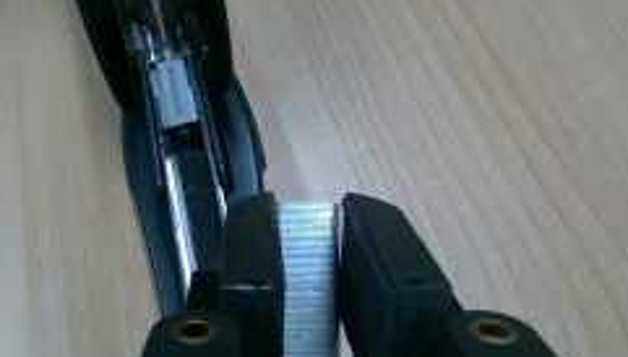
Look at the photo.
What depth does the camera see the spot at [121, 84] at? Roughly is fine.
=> 20 centimeters.
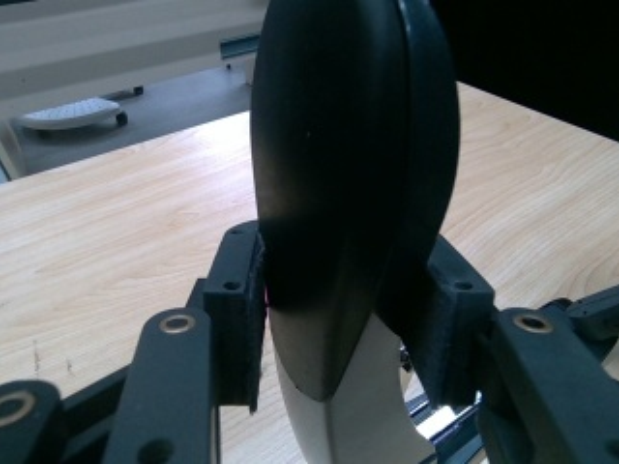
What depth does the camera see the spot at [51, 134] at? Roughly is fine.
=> 176 centimeters.
